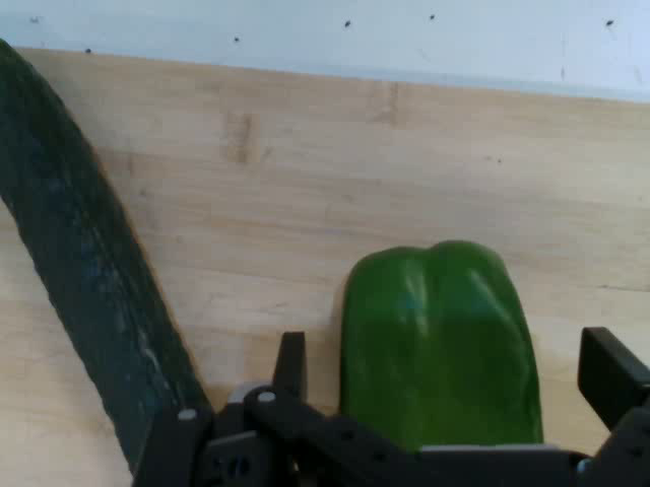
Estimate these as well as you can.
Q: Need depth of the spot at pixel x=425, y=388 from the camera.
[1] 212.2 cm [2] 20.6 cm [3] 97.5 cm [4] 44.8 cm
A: 2
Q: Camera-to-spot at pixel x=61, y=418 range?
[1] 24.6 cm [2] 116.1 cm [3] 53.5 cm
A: 1
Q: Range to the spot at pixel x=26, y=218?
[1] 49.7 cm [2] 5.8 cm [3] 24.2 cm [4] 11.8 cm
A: 3
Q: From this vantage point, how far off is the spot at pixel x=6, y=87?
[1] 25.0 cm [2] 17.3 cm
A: 1
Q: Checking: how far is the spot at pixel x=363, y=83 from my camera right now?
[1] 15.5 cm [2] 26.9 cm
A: 2
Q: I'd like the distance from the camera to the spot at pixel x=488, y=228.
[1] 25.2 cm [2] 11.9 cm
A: 1
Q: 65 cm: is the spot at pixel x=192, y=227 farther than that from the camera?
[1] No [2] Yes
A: 1
